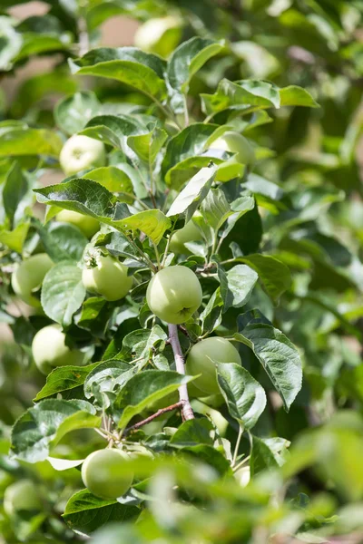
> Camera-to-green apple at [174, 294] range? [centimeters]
106.5 cm
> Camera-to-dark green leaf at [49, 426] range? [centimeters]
103.2 cm
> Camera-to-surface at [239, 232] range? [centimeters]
134.6 cm
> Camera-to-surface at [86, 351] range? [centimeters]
129.8 cm
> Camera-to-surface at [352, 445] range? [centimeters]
75.2 cm
